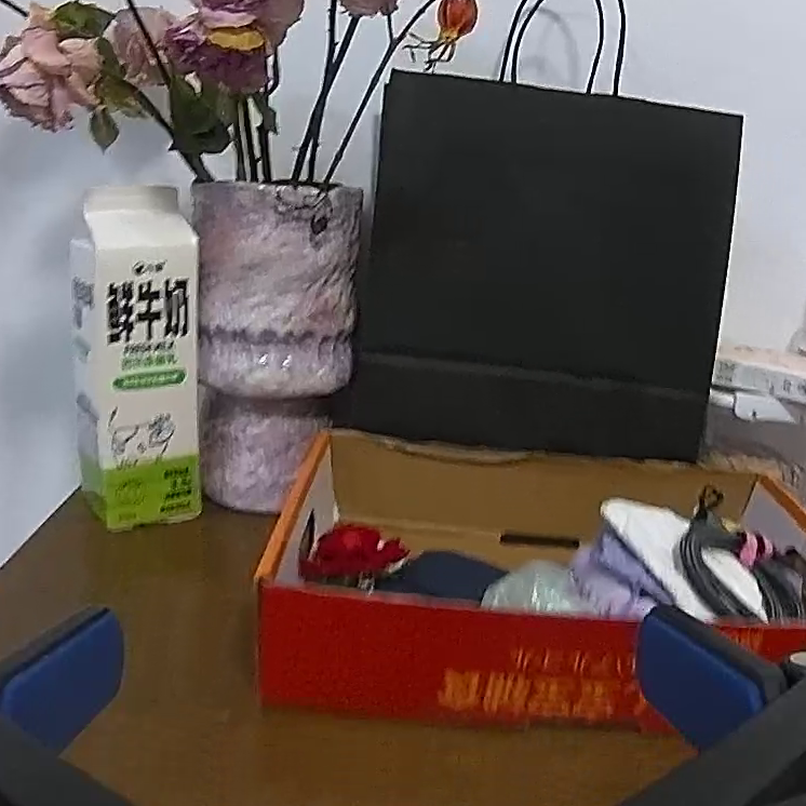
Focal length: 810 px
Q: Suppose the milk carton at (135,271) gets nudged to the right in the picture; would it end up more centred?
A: yes
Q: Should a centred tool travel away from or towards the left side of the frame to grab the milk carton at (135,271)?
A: towards
